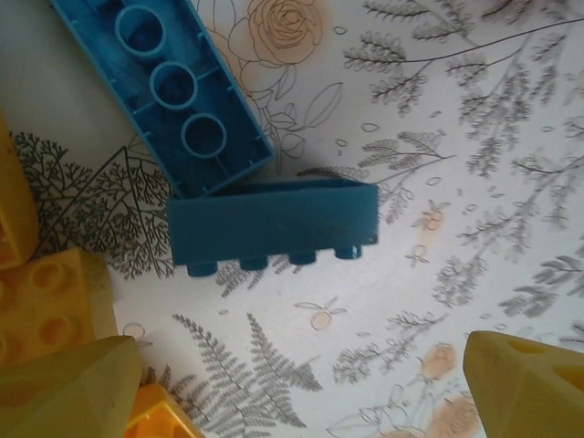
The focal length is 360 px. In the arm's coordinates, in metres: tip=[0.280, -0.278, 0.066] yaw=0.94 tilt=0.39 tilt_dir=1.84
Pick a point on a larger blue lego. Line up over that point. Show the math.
Larger blue lego: pixel (155, 55)
Going straight down, the gripper lands at: (269, 288)
Offset right in the picture ≈ -0.035 m
Offset up in the picture ≈ 0.080 m
Picture right, in the arm's axes = (cos(yaw), sin(yaw)) = (cos(0.94), sin(0.94)) = (0.590, 0.808)
Picture up, in the arm's axes = (-sin(yaw), cos(yaw)) = (-0.808, 0.590)
Move = offset right × picture right + offset up × picture up = -0.035 × (0.590, 0.808) + 0.080 × (-0.808, 0.590) = (-0.085, 0.019) m
Goal = tip + move = (0.280, -0.278) + (-0.085, 0.019) = (0.195, -0.259) m
Length of the move = √((-0.085)² + 0.019²) = 0.087 m
Lined up already (within 0.02 m)? 0.087 ≥ 0.02, so no
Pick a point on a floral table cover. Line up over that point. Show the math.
Floral table cover: pixel (443, 102)
Going straight down, the gripper lands at: (269, 288)
Offset right in the picture ≈ 0.073 m
Offset up in the picture ≈ 0.073 m
Picture right, in the arm's axes = (cos(yaw), sin(yaw)) = (cos(0.94), sin(0.94)) = (0.590, 0.808)
Picture up, in the arm's axes = (-sin(yaw), cos(yaw)) = (-0.808, 0.590)
Move = offset right × picture right + offset up × picture up = 0.073 × (0.590, 0.808) + 0.073 × (-0.808, 0.590) = (-0.016, 0.102) m
Goal = tip + move = (0.280, -0.278) + (-0.016, 0.102) = (0.264, -0.176) m
Length of the move = √((-0.016)² + 0.102²) = 0.103 m
Lined up already (within 0.02 m)? 0.103 ≥ 0.02, so no
